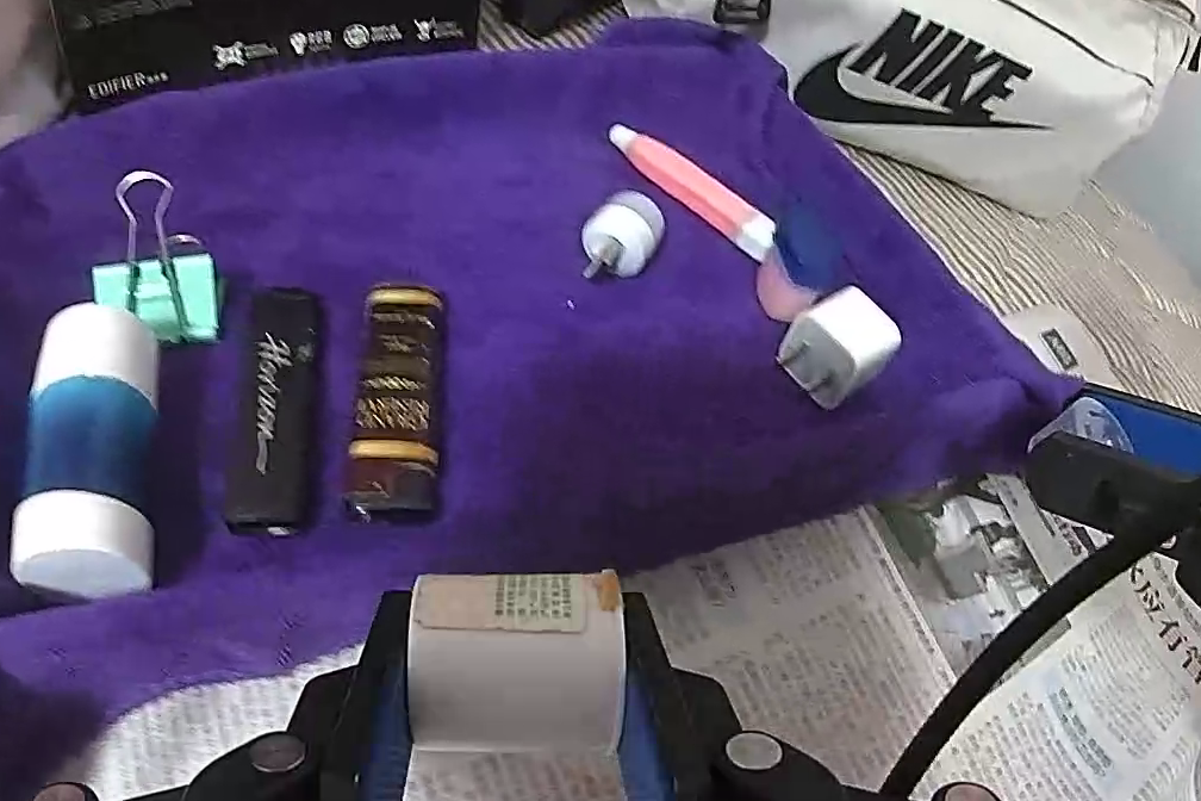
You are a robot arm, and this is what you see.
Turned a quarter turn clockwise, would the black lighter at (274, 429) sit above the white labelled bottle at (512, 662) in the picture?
yes

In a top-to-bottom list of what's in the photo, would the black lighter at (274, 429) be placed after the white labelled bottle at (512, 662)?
no

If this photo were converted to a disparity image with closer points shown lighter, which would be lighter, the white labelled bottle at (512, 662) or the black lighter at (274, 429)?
the white labelled bottle

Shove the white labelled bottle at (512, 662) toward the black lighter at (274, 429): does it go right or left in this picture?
left

